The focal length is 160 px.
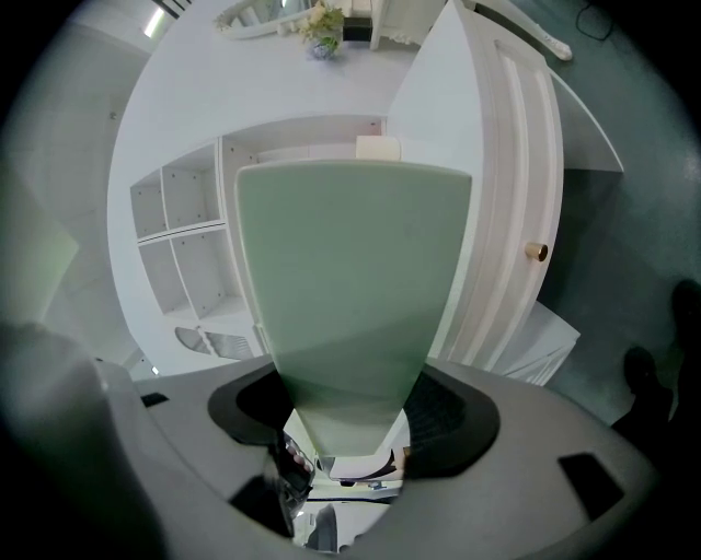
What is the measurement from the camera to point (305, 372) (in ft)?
0.211

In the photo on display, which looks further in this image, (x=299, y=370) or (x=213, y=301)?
(x=213, y=301)

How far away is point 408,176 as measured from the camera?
0.037 metres

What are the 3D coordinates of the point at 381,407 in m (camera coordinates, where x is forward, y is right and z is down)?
(0.074, 0.015, 0.068)

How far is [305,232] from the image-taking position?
0.044m

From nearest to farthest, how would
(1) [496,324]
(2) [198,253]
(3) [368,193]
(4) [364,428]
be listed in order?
(3) [368,193] < (4) [364,428] < (1) [496,324] < (2) [198,253]

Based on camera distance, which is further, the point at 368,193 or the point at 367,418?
the point at 367,418

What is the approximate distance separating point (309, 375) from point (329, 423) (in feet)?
0.165

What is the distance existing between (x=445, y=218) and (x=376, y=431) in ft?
0.421

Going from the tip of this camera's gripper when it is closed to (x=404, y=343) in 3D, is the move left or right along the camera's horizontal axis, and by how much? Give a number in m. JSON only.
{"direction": "right", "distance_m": 0.026}

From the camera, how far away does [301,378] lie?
0.066m

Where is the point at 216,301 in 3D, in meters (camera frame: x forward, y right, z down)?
(0.732, -0.721, 0.124)

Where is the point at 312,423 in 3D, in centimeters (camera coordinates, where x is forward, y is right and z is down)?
(8.3, -2.5, 9.2)

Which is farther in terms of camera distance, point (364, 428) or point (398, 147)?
point (398, 147)

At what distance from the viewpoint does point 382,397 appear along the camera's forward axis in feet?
0.230

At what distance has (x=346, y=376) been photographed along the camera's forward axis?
0.064m

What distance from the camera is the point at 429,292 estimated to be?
0.050 m

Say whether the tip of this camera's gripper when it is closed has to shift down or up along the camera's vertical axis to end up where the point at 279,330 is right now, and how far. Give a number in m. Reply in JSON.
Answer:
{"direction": "up", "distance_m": 0.034}

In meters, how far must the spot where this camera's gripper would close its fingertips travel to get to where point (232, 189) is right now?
0.633

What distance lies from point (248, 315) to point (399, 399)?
0.773 meters

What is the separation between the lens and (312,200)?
0.135 feet

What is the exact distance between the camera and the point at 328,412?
0.076m

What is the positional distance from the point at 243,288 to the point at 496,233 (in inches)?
26.88

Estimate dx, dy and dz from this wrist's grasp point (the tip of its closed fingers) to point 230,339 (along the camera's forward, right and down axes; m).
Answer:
(0.541, -0.562, 0.235)

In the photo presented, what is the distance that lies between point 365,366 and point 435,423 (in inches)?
1.66

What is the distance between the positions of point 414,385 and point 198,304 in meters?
0.927

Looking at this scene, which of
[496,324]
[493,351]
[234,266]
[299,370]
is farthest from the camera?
[234,266]
